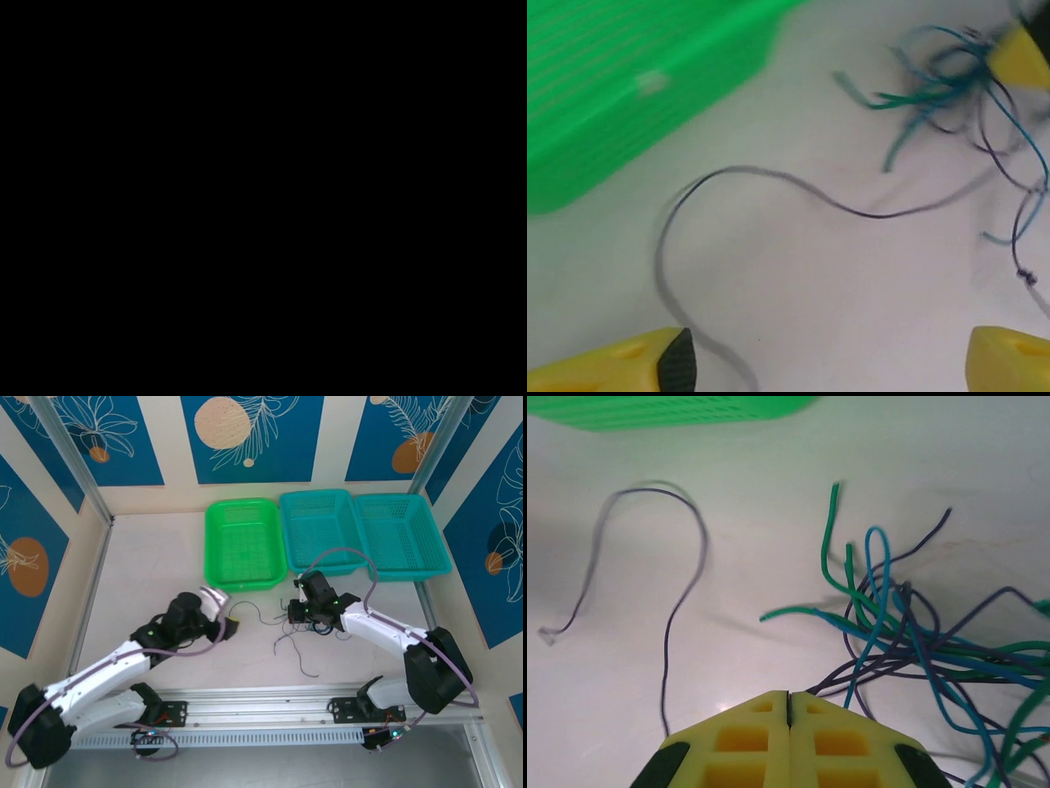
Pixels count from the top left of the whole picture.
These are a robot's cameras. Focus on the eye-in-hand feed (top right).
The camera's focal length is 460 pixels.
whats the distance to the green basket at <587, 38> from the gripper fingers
11.5 in

